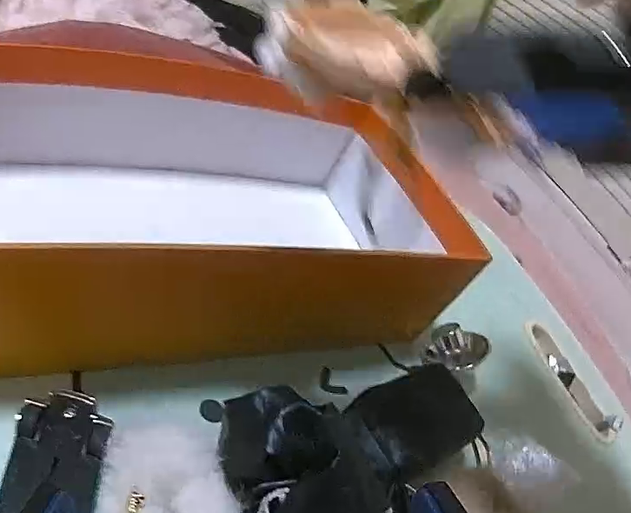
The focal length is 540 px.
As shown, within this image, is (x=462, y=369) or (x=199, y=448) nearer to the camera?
(x=199, y=448)

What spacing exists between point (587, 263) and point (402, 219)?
790mm

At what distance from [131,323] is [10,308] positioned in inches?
1.71

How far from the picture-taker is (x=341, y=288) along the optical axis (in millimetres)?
210

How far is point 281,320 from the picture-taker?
0.212 m

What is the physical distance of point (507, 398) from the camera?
0.290m

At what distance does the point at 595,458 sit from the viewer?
0.291 meters

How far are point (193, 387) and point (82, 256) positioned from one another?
3.22 inches

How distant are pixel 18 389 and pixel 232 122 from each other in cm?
17.4

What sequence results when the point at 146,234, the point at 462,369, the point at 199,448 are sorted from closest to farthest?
1. the point at 199,448
2. the point at 146,234
3. the point at 462,369

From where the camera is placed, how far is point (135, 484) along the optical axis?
5.30 inches

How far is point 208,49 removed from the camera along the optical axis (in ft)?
1.251

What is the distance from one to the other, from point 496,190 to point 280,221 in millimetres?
864

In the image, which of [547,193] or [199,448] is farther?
[547,193]

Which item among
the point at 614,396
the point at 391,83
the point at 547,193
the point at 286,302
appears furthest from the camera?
the point at 547,193

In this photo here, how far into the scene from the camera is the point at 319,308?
215mm

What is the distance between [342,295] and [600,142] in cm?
12.3

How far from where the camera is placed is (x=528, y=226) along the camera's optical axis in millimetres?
1023

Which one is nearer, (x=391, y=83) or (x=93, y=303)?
(x=391, y=83)

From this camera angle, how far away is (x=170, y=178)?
0.912ft

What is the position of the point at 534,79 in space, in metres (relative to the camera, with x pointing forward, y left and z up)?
(0.113, -0.051, 0.042)

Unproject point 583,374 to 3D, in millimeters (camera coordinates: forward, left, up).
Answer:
(356, -200, -77)

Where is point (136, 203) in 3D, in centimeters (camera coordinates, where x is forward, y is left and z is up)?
(25.4, 8.6, 2.7)
